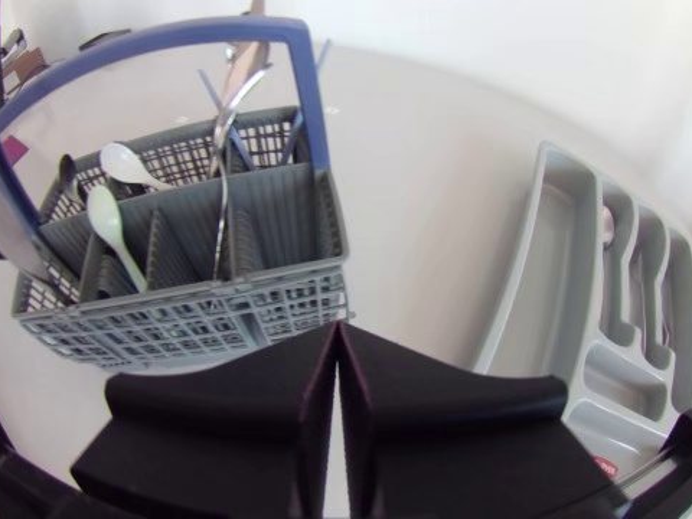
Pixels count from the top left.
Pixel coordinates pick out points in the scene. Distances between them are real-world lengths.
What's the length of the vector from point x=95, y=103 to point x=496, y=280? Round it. It's about 80 cm.
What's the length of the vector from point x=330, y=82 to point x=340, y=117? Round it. It's about 12 cm.
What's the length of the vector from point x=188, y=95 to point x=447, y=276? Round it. It's about 51 cm.
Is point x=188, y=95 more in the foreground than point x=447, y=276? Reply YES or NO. NO
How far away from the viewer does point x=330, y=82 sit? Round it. Depth: 50 cm.
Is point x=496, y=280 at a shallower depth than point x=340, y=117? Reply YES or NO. YES
